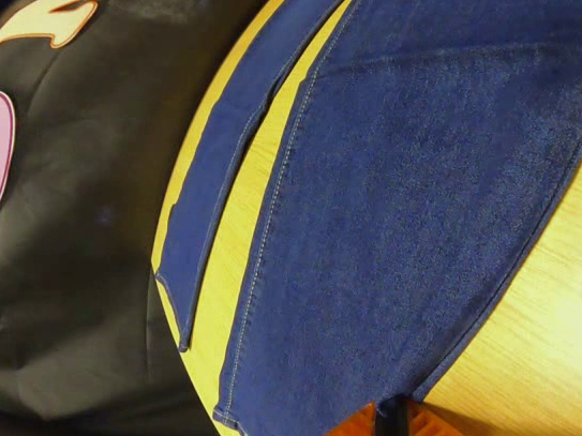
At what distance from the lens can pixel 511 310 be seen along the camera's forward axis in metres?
0.09

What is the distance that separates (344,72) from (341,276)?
0.16 metres

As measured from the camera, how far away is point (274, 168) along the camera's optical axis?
0.854 ft

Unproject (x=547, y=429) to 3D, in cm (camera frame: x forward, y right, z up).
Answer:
(6.7, 7.8, -7.8)

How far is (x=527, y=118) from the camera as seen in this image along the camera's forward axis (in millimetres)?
102

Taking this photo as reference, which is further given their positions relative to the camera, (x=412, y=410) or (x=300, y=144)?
(x=300, y=144)

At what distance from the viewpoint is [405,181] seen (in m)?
0.15

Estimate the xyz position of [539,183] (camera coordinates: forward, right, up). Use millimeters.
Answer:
(94, 82, 17)

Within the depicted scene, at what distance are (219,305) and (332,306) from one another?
171 mm

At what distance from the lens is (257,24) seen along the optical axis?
0.53 meters

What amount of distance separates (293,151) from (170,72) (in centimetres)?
52.4

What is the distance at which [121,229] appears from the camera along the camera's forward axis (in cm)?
68.8

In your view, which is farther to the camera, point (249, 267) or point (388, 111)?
point (249, 267)

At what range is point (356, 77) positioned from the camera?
20.3 cm

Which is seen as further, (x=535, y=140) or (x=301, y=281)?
(x=301, y=281)

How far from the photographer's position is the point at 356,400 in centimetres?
14.3

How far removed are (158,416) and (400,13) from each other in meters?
1.03

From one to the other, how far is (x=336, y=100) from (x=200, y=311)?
0.28 m

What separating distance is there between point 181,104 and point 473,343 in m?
0.70

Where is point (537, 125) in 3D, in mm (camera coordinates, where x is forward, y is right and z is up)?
(98, 85, 43)

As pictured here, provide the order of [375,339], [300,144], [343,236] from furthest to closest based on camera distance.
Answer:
1. [300,144]
2. [343,236]
3. [375,339]

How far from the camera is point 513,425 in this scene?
7.7 centimetres

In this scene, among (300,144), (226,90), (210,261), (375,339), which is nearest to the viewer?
(375,339)
